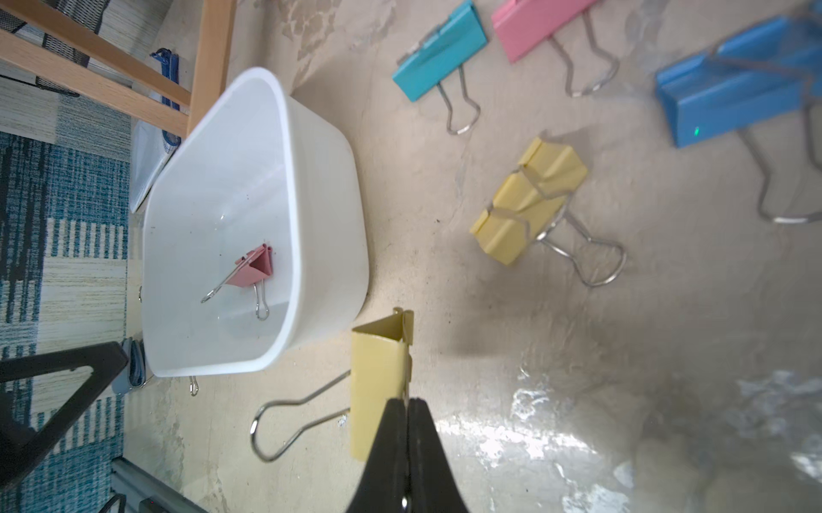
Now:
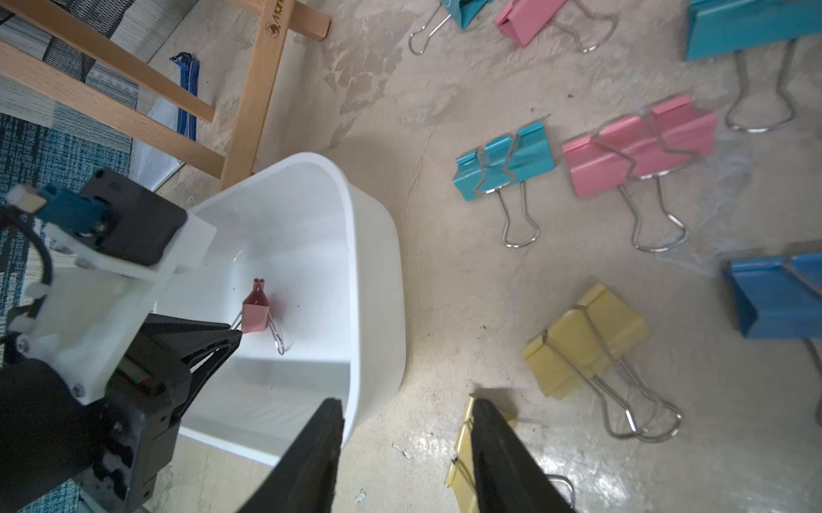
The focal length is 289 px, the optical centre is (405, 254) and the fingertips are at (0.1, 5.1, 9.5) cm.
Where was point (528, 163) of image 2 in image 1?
[459, 39]
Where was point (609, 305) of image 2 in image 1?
[546, 157]
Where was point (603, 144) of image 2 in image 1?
out of view
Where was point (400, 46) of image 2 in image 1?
out of view
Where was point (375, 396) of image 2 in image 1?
[326, 299]
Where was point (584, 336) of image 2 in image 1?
[526, 195]
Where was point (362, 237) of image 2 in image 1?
[302, 135]
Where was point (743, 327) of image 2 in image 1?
[673, 135]
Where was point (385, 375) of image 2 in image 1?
[341, 282]
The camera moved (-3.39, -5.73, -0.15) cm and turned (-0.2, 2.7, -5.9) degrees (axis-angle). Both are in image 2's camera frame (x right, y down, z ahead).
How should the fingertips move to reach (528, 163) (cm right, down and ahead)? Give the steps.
Match in image 1: (459, 39)
Lens distortion: small
With the camera's turn undone = (459, 39) rotated by (0.2, -2.7, 5.9) degrees = (467, 45)
Parallax in y = 45 - 163 = -118 px
Pixels from centre = 45 - 254 = -209 px
Depth = (focal length × move down - pixels from centre × move ahead) / parallax = (289 × (-5.73) - (-209) × (-0.15)) / (-118) = (-1655.97 - 31.35) / (-118) = -1687.32 / (-118) = 14.3 cm
Right of the camera ≈ 6.1 cm
Down from the camera ≈ -4.2 cm
From the fingertips = (right, down, depth) - fingertips = (6.1, -4.2, 14.3) - (0.1, 5.1, 9.5) = (6.0, -9.3, 4.8) cm
Between the fingers? no
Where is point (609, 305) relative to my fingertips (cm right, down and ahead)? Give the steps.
Match in image 1: (546, 157)
Lens distortion: small
With the camera's turn undone = (546, 157) rotated by (0.2, -2.7, 5.9) degrees = (539, 172)
Parallax in y = 172 - 305 = -133 px
Pixels from centre = 172 - 254 = -82 px
Depth = (focal length × move down - pixels from centre × move ahead) / parallax = (289 × (-5.73) - (-82) × (-0.15)) / (-133) = (-1655.97 - 12.3) / (-133) = -1668.27 / (-133) = 12.5 cm
Right of the camera = (x - centre x) × depth / focal length = (609 - 405) × 12.5 / 289 = 8.8 cm
Down from the camera = (y - centre y) × depth / focal length = (305 - 254) × 12.5 / 289 = 2.2 cm
From the fingertips = (right, down, depth) - fingertips = (8.8, 2.2, 12.5) - (0.1, 5.1, 9.5) = (8.7, -2.9, 3.0) cm
Between the fingers? no
